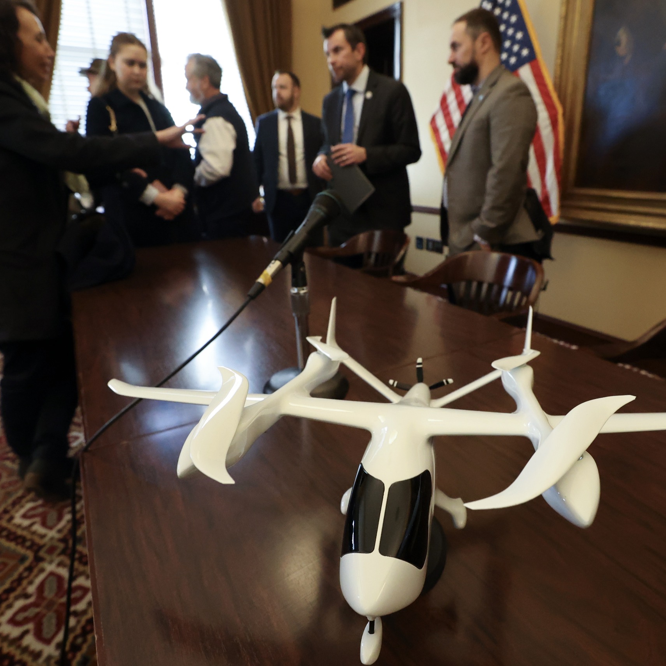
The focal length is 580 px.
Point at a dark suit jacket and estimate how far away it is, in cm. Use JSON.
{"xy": [19, 206], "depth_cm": 156.0}
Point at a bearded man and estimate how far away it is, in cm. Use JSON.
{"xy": [488, 147], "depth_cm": 233.4}
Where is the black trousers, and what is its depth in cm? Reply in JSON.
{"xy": [38, 397], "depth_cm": 181.9}
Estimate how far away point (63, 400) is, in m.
1.86
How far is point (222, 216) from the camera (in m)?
2.89
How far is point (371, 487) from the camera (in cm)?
66.8
